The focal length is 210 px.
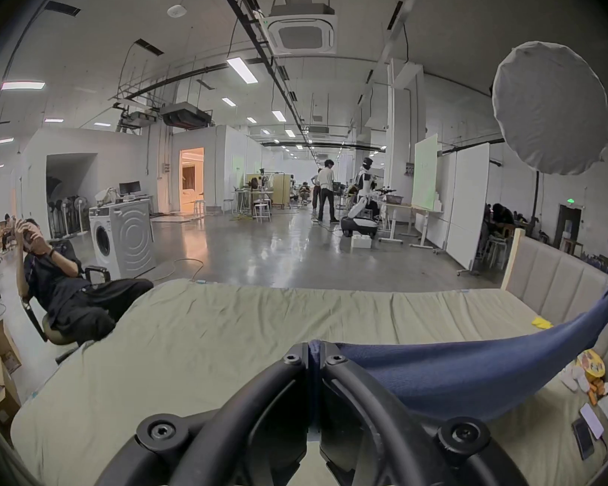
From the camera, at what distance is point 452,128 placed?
5.399 metres

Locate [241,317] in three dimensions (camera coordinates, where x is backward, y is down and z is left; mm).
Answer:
(-737, 274, 234)

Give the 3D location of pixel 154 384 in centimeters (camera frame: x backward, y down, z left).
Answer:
(-38.4, 36.3, 39.8)

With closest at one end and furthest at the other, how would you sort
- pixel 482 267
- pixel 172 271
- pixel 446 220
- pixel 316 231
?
pixel 172 271, pixel 482 267, pixel 446 220, pixel 316 231

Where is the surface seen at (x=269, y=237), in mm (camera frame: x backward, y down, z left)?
(-4011, -105, 664)

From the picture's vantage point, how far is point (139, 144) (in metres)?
5.262

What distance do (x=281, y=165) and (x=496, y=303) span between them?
287.16 inches

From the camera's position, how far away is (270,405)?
5.8 centimetres

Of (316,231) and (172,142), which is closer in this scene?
(316,231)

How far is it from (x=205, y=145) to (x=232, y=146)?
91.4 cm

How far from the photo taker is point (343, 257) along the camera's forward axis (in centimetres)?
303.1

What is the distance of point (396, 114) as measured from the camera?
15.913 ft

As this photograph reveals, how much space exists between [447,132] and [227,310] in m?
7.965

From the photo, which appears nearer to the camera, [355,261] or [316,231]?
[355,261]

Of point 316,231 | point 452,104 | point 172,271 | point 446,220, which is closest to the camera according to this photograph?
point 172,271

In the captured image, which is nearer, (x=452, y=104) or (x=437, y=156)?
(x=437, y=156)

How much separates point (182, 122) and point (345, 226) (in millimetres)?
5837

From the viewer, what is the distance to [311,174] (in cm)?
710.8

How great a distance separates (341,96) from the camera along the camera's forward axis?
20.245 ft

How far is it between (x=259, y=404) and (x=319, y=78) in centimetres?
758.1

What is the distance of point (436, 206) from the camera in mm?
3277

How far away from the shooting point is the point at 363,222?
3.878 m

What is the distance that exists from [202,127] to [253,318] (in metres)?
7.419
